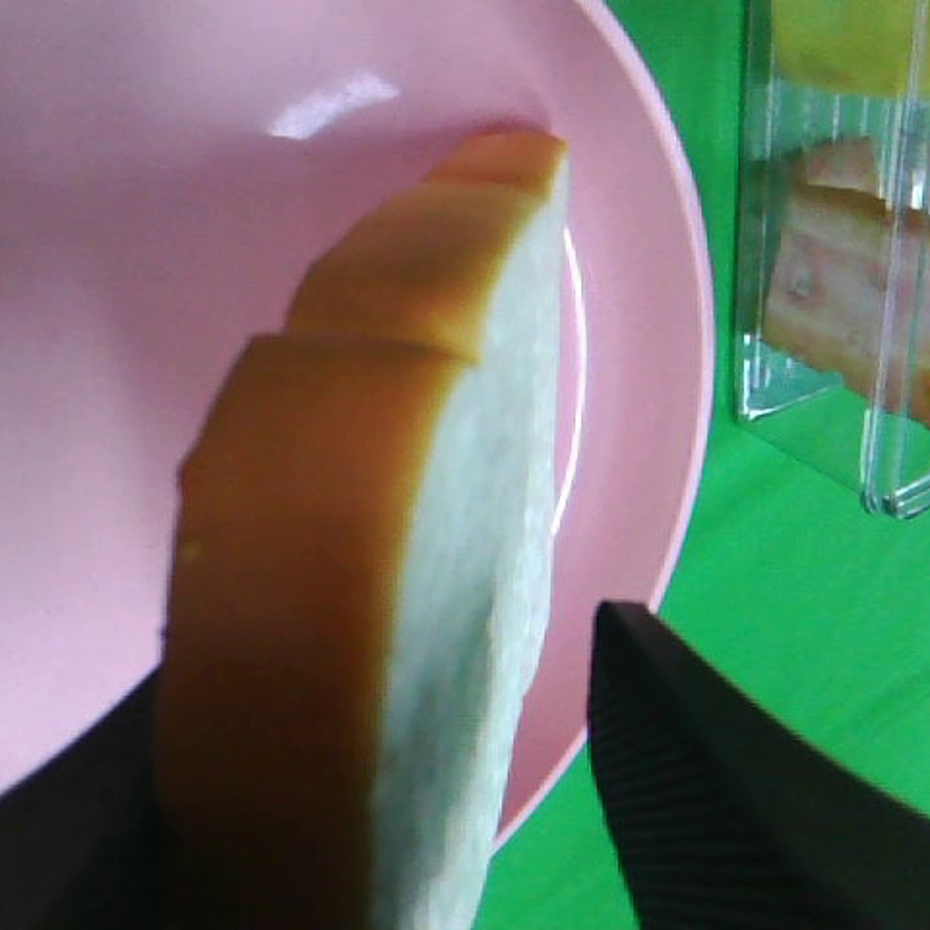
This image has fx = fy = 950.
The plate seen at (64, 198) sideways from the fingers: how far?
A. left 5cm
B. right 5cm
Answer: A
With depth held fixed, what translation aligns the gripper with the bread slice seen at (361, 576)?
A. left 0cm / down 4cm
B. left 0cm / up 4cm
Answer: B
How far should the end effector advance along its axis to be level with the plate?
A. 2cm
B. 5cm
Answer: B
